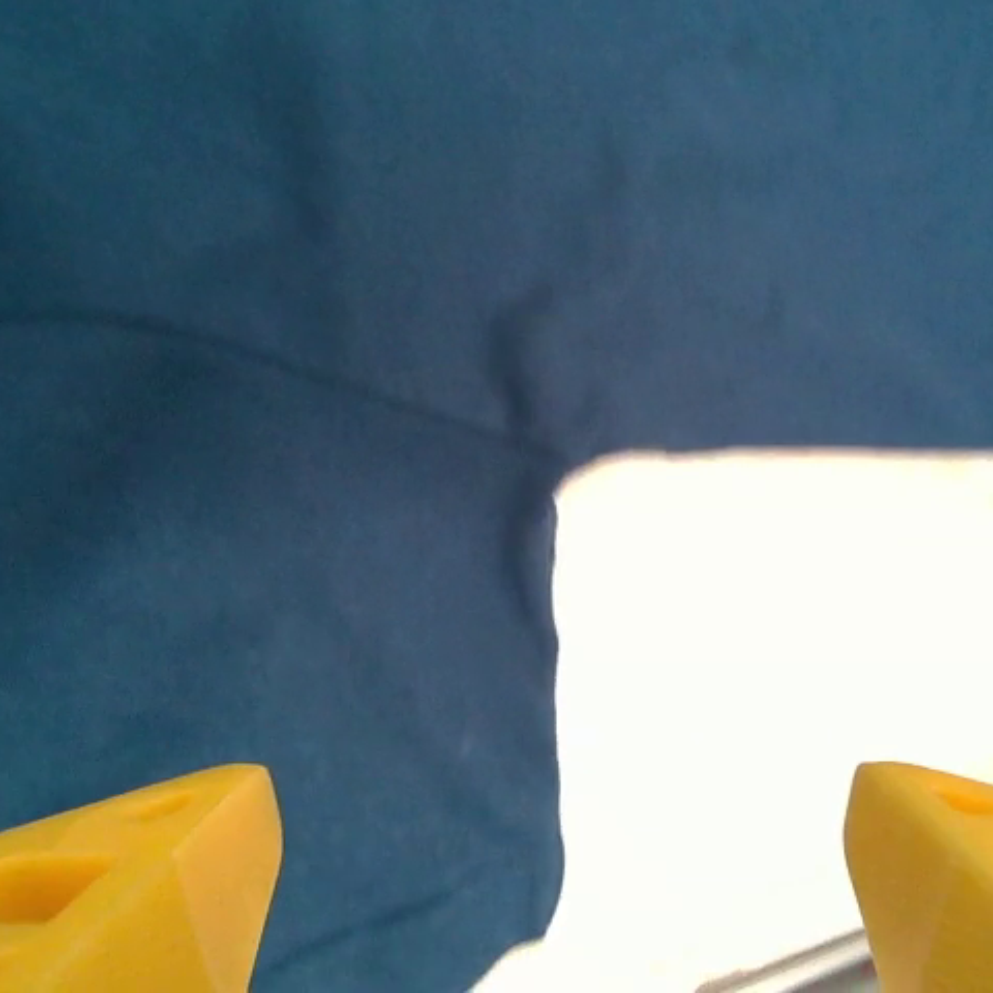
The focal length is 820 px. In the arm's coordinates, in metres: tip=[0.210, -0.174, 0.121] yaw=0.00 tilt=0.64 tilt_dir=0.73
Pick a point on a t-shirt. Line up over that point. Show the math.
T-shirt: at (218, 518)
Going straight down, the gripper lands at: (340, 643)
Error right in the image ≈ -0.025 m
Error up in the image ≈ 0.029 m
Image right, in the arm's axes = (cos(yaw), sin(yaw)) = (cos(0.00), sin(0.00)) = (1.000, 0.000)
Image up, in the arm's axes = (-sin(yaw), cos(yaw)) = (0.000, 1.000)
Move = error right × image right + error up × image up = -0.025 × (1.000, 0.000) + 0.029 × (0.000, 1.000) = (-0.025, 0.029) m
Target = tip + move = (0.210, -0.174) + (-0.025, 0.029) = (0.185, -0.145) m
Distance to move = √((-0.025)² + 0.029²) = 0.038 m
Lined up before the move (within 0.02 m)? 0.038 ≥ 0.02, so no
